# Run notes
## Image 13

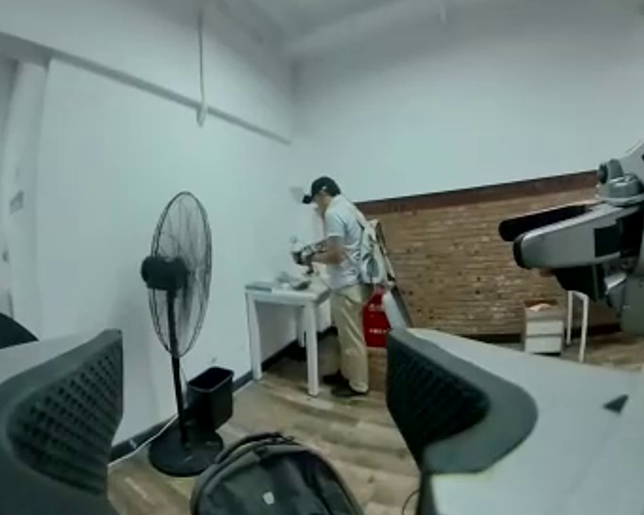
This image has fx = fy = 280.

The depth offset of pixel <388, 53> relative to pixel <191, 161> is 0.73 meters.
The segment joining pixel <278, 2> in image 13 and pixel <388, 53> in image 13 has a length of 1.20 meters.
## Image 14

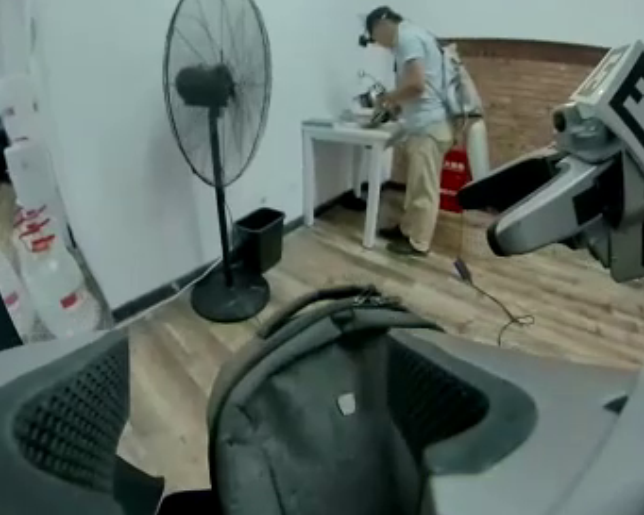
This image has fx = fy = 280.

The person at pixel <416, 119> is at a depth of 1.51 meters.
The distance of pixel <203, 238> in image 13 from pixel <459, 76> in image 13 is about 2.59 meters.
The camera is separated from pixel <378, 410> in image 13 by 1.91 meters.
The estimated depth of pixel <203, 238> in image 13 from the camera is 1.44 meters.
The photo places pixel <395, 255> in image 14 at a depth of 1.91 meters.
